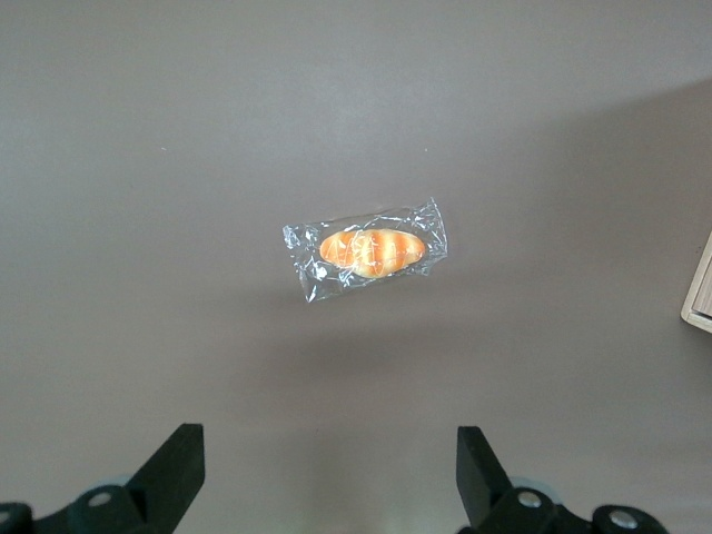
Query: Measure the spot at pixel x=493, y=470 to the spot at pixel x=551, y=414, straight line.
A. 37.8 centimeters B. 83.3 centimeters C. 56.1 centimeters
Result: C
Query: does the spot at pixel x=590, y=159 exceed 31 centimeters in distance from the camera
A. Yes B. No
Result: A
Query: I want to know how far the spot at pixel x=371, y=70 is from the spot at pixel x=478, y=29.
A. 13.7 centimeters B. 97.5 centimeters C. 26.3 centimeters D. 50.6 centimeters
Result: A
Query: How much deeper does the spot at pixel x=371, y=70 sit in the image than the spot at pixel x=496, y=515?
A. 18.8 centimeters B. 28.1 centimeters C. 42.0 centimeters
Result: C
